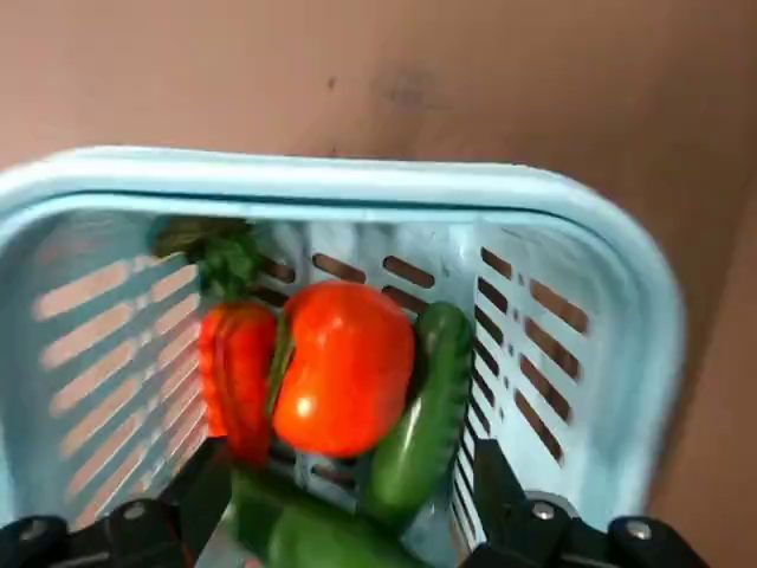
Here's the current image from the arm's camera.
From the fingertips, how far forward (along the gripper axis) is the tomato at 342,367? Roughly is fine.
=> About 2 in.
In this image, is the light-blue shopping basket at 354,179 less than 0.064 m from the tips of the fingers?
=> No.
